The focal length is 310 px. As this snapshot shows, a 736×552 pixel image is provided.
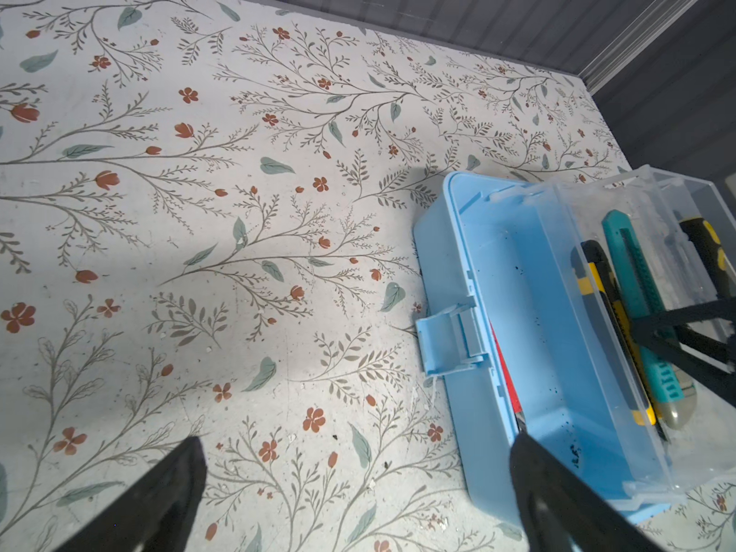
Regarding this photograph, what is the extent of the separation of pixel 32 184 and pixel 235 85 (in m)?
0.19

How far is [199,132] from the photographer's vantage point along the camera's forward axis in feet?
0.90

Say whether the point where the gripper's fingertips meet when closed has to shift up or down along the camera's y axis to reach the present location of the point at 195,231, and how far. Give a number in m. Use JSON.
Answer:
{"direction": "up", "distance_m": 0.084}

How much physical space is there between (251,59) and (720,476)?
20.71 inches

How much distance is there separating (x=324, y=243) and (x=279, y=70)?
7.88 inches

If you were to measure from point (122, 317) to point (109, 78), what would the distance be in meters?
0.20

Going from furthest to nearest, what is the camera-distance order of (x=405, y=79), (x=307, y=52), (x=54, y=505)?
(x=405, y=79)
(x=307, y=52)
(x=54, y=505)

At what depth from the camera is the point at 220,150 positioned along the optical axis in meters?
0.28

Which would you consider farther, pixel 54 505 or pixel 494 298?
pixel 494 298

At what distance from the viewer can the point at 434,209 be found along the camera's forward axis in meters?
0.29

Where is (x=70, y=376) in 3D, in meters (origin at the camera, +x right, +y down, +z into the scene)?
(-0.184, 0.058, 0.185)

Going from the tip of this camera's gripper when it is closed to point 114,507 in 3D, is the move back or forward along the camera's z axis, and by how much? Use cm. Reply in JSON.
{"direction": "back", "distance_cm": 2.9}

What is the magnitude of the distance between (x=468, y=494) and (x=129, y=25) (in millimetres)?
496

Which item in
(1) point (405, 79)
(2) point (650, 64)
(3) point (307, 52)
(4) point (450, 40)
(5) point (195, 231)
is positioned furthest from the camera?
(2) point (650, 64)

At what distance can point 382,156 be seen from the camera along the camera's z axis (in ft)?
1.16

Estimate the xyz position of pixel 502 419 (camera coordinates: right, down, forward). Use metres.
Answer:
(0.089, 0.090, 0.211)

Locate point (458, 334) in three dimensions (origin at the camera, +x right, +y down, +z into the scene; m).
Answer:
(0.071, 0.043, 0.248)

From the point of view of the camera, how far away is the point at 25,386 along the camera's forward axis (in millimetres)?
176

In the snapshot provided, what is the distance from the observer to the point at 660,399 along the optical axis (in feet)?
0.80

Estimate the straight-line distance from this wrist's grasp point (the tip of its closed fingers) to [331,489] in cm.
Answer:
15.6

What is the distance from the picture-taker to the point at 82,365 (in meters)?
0.19

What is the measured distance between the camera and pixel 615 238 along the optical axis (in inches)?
10.49

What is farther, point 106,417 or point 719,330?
point 719,330

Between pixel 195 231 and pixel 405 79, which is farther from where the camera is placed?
pixel 405 79

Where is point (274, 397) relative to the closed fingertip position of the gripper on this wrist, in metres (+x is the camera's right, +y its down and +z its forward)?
(-0.064, 0.032, 0.132)

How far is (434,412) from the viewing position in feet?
0.89

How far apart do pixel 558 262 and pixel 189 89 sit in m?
0.37
